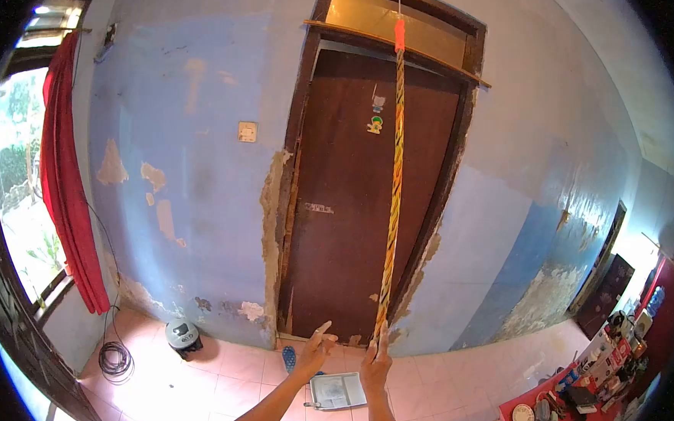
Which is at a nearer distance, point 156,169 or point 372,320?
point 156,169

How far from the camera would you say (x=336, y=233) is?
1305 millimetres

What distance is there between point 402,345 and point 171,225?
5.685 ft

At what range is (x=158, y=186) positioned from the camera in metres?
0.954

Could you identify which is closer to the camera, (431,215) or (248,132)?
(248,132)

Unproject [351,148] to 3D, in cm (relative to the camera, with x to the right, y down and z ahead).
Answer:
(6.9, -30.7, 113.7)

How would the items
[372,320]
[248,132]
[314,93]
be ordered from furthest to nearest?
[372,320] → [314,93] → [248,132]

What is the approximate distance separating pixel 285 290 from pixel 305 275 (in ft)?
0.715

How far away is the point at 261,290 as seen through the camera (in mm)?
1240

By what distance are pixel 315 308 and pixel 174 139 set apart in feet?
4.324

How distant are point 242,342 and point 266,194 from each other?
1.114 meters

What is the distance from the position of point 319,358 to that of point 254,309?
3.335ft

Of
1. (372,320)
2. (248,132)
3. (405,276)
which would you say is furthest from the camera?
(372,320)

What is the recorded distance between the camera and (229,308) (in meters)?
1.265

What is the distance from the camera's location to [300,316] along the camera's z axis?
5.073 ft

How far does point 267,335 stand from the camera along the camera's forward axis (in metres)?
1.390

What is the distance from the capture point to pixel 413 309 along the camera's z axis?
4.477 feet

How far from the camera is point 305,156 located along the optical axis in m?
1.171

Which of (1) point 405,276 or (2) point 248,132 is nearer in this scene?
(2) point 248,132

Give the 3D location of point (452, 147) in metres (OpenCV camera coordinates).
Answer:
(0.569, -0.315, 1.037)

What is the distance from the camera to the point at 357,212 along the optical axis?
125.0cm

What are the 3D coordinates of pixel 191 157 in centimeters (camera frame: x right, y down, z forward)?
(-67.2, -25.2, 92.7)

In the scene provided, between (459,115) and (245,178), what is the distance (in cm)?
105.3
